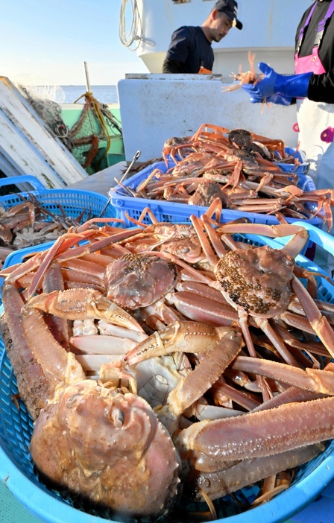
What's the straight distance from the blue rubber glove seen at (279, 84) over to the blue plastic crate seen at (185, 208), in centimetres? The actual distance between the blue rubber glove seen at (279, 84) and the blue plastic crate seen at (185, 208) is close to 63.2 centimetres.
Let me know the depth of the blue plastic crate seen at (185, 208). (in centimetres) The blue plastic crate seen at (185, 208) has a depth from the camera of 97.3 centimetres.
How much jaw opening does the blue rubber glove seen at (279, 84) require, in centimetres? The blue rubber glove seen at (279, 84) has a width of 11.0 centimetres.
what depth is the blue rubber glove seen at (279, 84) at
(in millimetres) The blue rubber glove seen at (279, 84) is at a depth of 1325 millimetres.
